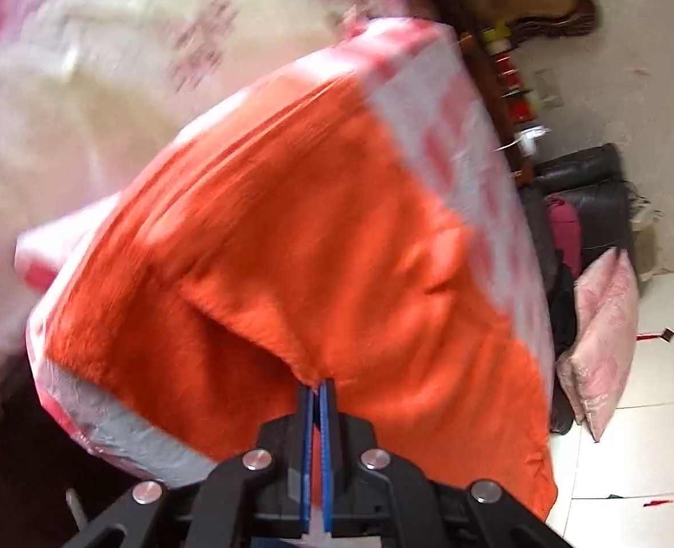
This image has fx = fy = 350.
Prompt: I'd like to know which is nearer the camera: point (207, 356) or point (361, 452).
Response: point (361, 452)

Prompt: Please determine how far apart point (533, 158) and point (558, 55) are. A rough figure will do. Don't use digits.
Response: fifty-two centimetres

Prompt: Report the depth value at point (490, 284). A rough figure will do. Don't use digits.
Response: thirty-seven centimetres

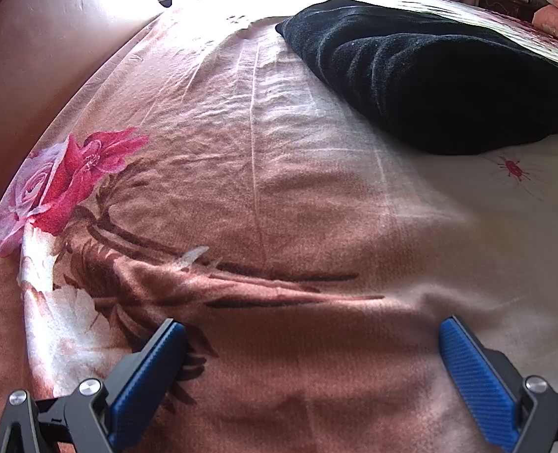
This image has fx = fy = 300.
Prompt: I'd like to know which is nearer the camera: point (391, 271) or point (123, 365).
Response: point (123, 365)

Prompt: Please determine how far apart point (429, 427) and point (426, 356) are. A rough figure will do. Don't use digits.
Response: three centimetres

Prompt: Report the depth value at point (453, 429). A rough figure will do. Don't use digits.
Response: seven centimetres

